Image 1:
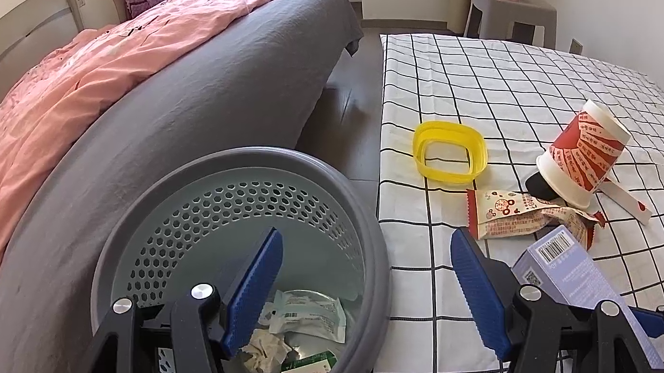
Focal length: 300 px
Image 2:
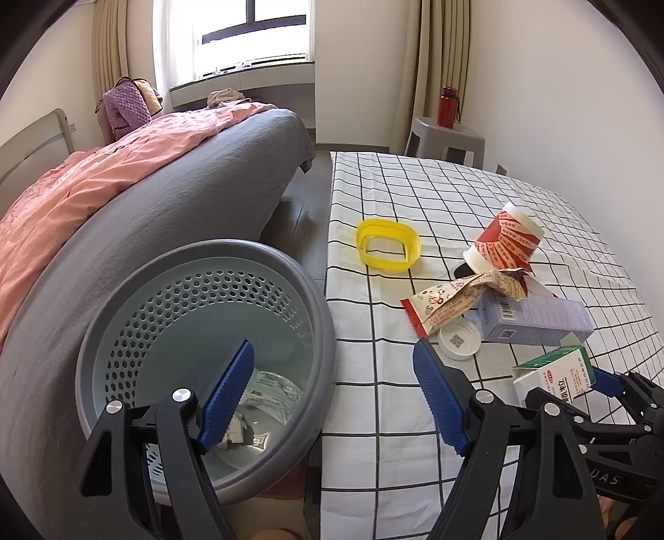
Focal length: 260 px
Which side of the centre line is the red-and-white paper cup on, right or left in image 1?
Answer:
right
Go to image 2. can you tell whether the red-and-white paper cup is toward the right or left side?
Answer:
right
